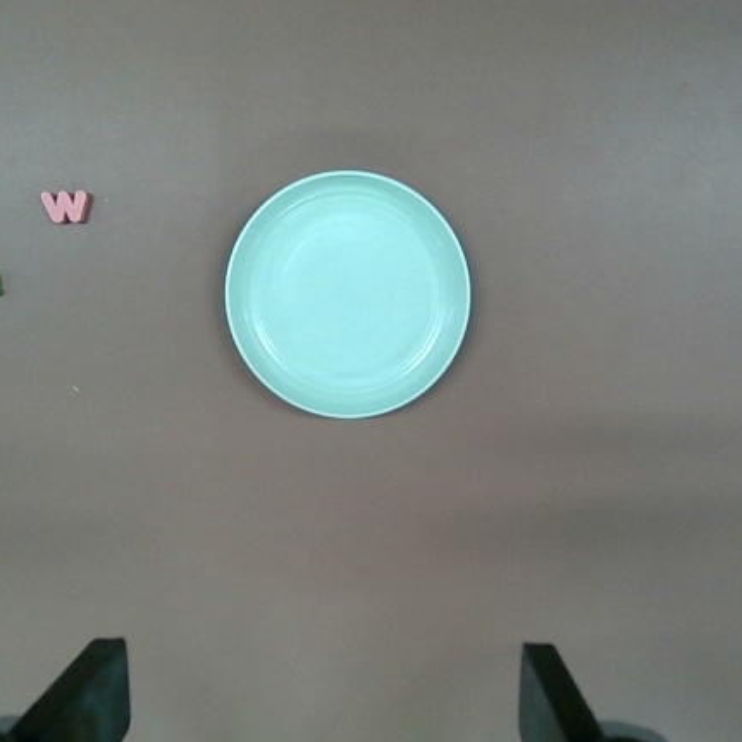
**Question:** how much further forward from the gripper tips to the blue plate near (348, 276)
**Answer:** 40.8 cm.

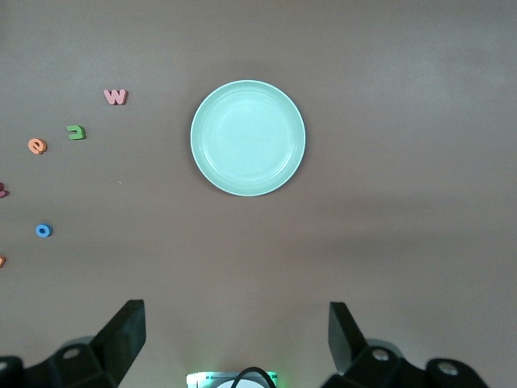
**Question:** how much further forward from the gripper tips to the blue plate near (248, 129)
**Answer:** 40.8 cm.

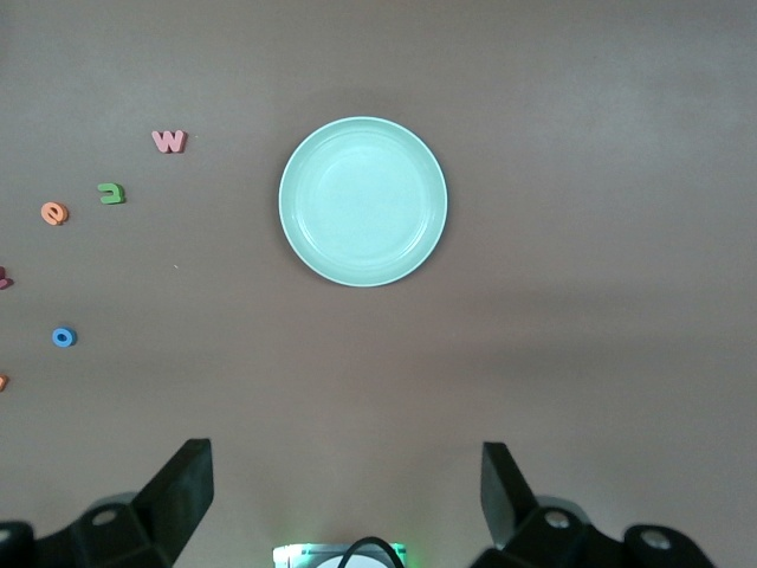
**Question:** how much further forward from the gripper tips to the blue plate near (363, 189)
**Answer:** 40.8 cm.

